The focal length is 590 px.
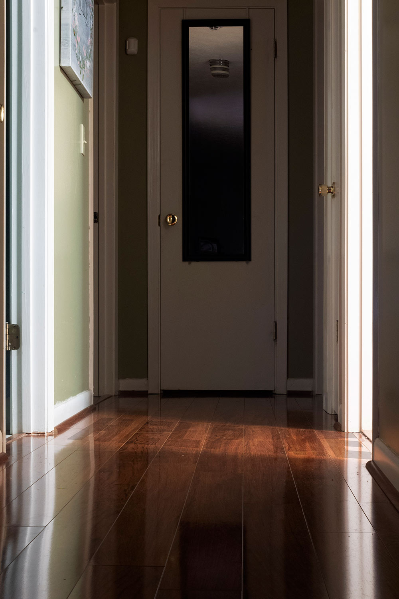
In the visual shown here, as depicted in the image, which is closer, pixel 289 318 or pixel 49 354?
pixel 49 354

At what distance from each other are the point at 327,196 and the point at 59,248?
117cm

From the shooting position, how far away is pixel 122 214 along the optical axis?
133 inches

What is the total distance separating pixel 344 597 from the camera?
0.86 meters

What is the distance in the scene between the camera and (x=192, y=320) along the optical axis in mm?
3330

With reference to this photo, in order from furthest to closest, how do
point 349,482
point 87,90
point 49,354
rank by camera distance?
point 87,90 > point 49,354 > point 349,482

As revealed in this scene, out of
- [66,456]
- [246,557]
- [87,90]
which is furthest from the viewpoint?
[87,90]

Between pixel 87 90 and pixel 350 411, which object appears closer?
pixel 350 411

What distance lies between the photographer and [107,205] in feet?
10.8

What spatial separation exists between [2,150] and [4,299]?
1.53ft

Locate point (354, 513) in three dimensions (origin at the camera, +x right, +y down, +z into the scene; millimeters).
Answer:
(328, 451, 1248)

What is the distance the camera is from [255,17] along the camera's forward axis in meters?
3.35

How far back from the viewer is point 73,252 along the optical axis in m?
2.49

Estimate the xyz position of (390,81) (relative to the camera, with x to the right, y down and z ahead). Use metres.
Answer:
(0.49, -0.56, 1.51)

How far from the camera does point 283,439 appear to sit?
202cm

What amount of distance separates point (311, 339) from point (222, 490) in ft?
6.63

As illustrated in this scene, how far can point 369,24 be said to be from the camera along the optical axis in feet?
7.23

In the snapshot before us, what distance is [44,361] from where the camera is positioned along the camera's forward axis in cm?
212

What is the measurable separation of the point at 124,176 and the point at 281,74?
105 centimetres

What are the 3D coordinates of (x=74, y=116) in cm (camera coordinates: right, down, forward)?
(-54, -78, 252)

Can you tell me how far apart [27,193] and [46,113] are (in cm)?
30

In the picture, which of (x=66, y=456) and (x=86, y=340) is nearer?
(x=66, y=456)

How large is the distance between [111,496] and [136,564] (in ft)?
1.29
